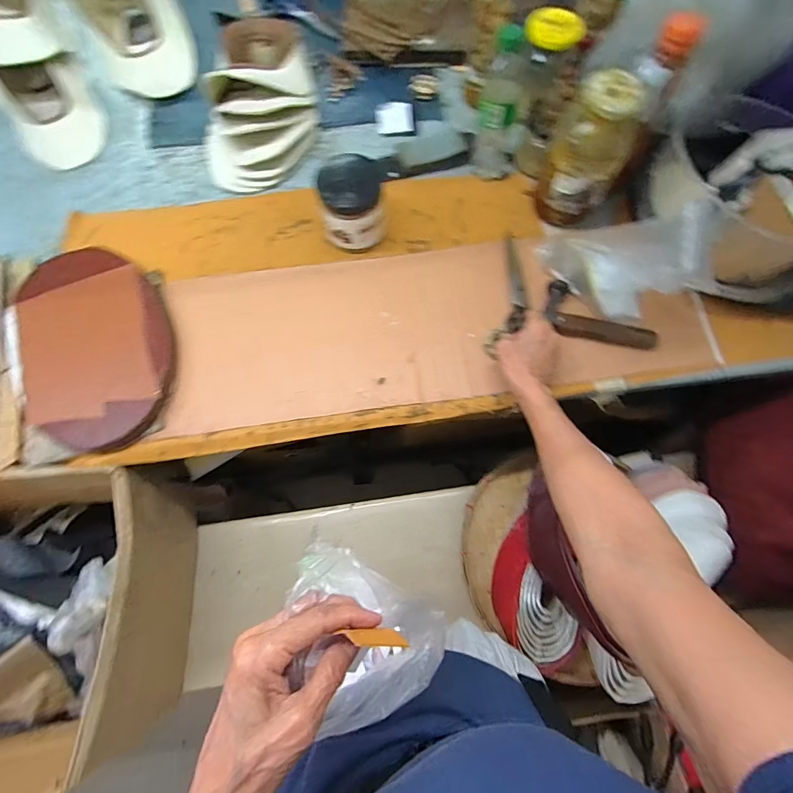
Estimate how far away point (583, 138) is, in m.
0.495
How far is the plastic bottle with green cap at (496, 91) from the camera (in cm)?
56.9
